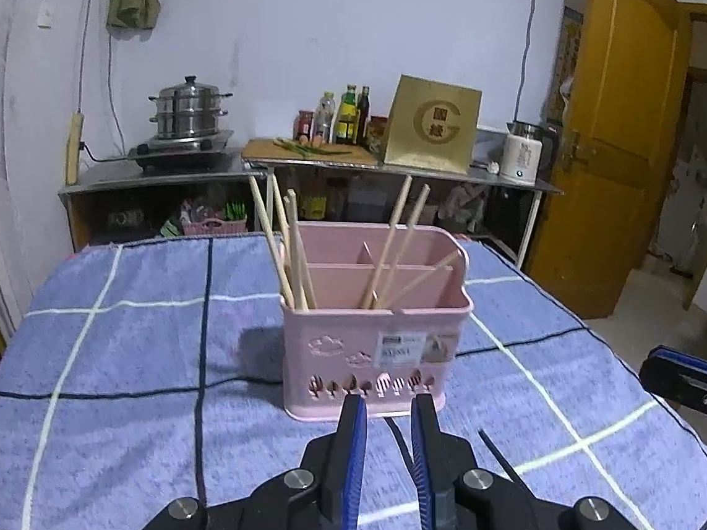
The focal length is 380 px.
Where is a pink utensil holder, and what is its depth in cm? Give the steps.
Location: (375, 333)
Edge pixels: (284, 321), (464, 321)
Size in pixels = 464 - 284 = 180 px
True size ≈ 13.6 cm
Depth = focal length × true size / size in pixels = 380 × 13.6 / 180 = 28.7 cm
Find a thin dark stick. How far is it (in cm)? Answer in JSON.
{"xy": [500, 459], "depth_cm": 29.9}
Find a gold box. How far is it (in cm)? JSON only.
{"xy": [434, 128], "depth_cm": 115.2}
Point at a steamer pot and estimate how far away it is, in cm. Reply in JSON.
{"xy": [190, 113], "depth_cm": 101.6}
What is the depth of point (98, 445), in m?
0.228
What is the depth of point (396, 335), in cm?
28.6
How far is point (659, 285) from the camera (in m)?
2.752
